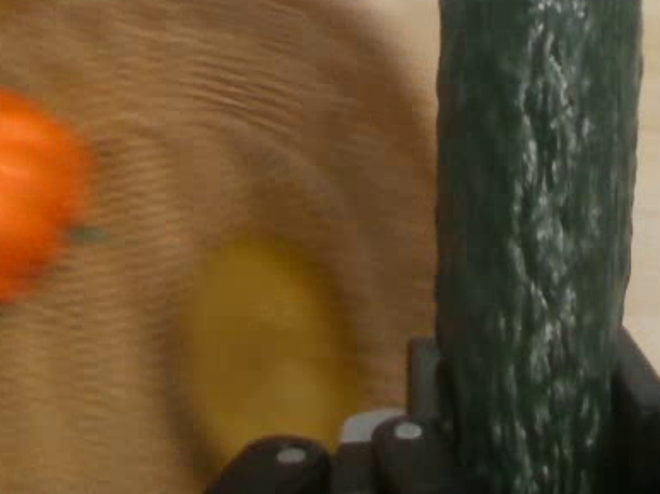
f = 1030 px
Question: Along the viewing direction, how far away is the cucumber near x=539, y=152, in cm? Format: JSON
Answer: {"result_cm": 14}

Question: Depth estimate for the spot at x=356, y=205, please. [cm] Format: JSON
Answer: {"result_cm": 38}

Question: How far is the spot at x=315, y=457 located from the cucumber near x=539, y=152, in cm? Format: JSON
Answer: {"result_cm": 5}

